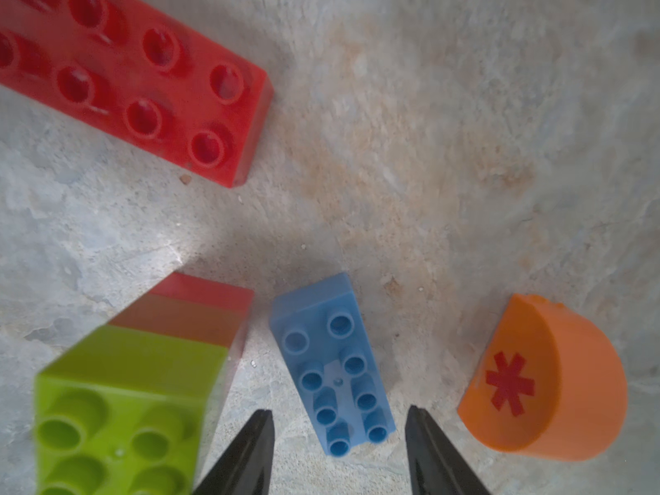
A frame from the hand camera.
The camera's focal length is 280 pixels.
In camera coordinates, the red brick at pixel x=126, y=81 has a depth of 7.9 cm.
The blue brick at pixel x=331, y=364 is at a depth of 10.0 cm.
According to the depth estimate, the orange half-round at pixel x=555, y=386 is 9.7 cm from the camera.
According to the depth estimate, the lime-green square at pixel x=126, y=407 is 5.8 cm from the camera.
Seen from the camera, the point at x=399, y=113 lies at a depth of 10.3 cm.
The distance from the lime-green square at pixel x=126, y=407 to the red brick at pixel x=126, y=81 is 7.7 cm.
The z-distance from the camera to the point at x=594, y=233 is 11.9 cm.
